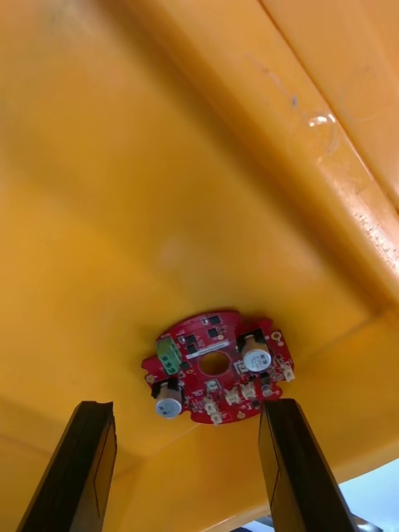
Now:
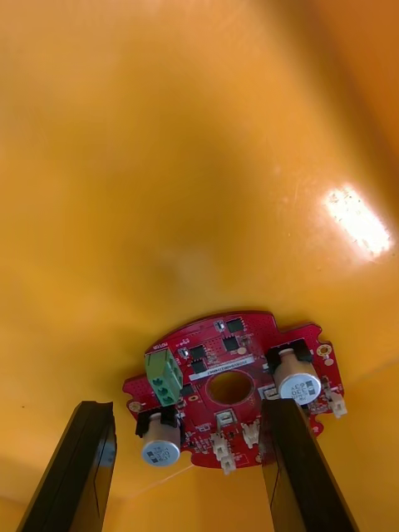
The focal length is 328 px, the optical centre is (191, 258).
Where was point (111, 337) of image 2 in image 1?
[133, 331]
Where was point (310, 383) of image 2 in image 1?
[263, 356]
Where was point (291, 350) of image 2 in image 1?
[252, 335]
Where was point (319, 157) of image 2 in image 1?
[256, 216]
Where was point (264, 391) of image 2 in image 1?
[238, 365]
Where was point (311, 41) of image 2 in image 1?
[242, 158]
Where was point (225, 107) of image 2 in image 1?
[197, 193]
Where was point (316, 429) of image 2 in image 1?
[277, 392]
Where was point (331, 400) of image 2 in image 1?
[283, 370]
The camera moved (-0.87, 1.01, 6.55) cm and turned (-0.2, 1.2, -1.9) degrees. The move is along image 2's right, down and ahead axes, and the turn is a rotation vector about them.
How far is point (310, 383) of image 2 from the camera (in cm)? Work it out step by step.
Match in image 1: (263, 356)
Lens distortion: small
With the camera's turn undone = (263, 356) rotated by (0.2, -1.2, 1.9) degrees = (253, 357)
Parallax in x = 253 - 310 = -57 px
Pixels from centre = 253 - 191 = 62 px
Depth = (focal length · move right - pixels from centre · move ahead) / parallax = (328 · (-0.87) - 62 · 6.55) / (-57) = (-285.36 - 406.1) / (-57) = -691.46 / (-57) = 12.1 cm
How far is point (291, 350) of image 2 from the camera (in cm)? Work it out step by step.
Match in image 1: (252, 335)
Lens distortion: small
With the camera's turn undone = (252, 335) rotated by (0.2, -1.2, 1.9) degrees = (242, 335)
Parallax in x = 242 - 291 = -49 px
Pixels from centre = 242 - 191 = 51 px
Depth = (focal length · move right - pixels from centre · move ahead) / parallax = (328 · (-0.87) - 51 · 6.55) / (-49) = (-285.36 - 334.05) / (-49) = -619.41 / (-49) = 12.6 cm
